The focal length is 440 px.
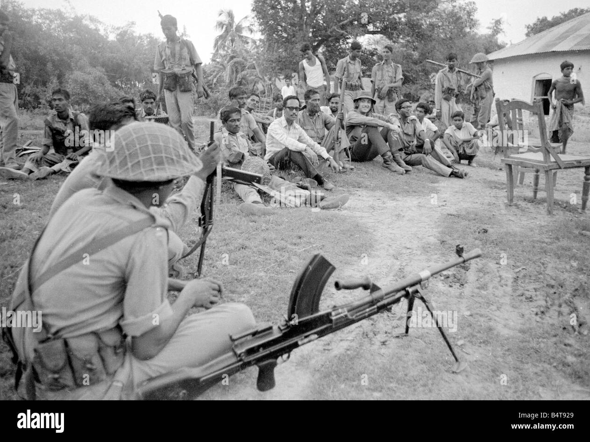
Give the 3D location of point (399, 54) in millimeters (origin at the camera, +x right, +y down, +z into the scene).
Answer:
(6119, -9728, 25837)

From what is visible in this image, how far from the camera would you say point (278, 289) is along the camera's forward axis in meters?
3.83

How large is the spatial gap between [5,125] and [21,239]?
3.60 m

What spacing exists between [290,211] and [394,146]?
391 centimetres

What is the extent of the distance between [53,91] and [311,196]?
460cm

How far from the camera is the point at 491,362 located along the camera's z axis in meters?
3.01

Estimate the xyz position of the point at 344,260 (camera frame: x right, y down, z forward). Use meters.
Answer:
(0.50, 0.40, 4.50)

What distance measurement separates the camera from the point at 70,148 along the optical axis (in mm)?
7543

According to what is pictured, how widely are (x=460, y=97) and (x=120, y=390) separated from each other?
14.4 meters

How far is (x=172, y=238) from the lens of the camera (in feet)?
10.9

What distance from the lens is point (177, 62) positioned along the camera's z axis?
7510mm

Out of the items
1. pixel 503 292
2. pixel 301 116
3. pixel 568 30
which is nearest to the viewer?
pixel 503 292

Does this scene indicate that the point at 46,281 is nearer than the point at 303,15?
Yes

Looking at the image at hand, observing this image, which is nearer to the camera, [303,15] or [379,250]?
[379,250]

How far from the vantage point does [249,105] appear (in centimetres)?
865

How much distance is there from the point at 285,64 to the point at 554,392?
2261 centimetres

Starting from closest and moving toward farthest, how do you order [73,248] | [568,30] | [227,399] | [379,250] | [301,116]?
1. [73,248]
2. [227,399]
3. [379,250]
4. [301,116]
5. [568,30]

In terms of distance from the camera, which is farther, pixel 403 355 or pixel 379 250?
pixel 379 250

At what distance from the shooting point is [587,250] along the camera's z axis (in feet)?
15.8

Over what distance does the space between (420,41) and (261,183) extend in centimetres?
2216

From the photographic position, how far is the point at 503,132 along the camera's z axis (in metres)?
6.31

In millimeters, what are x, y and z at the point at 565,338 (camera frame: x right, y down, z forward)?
(2050, 890, 3344)

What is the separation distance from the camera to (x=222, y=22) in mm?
34287
